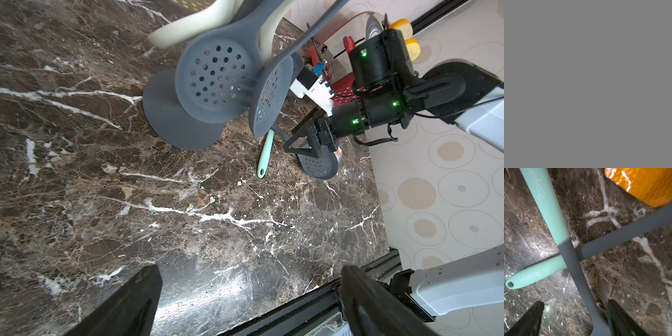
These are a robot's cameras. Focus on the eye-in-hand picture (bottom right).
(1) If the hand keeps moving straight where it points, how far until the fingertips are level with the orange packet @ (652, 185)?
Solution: 0.024 metres forward.
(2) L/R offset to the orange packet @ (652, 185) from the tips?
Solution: Looks like 0.059 metres right.
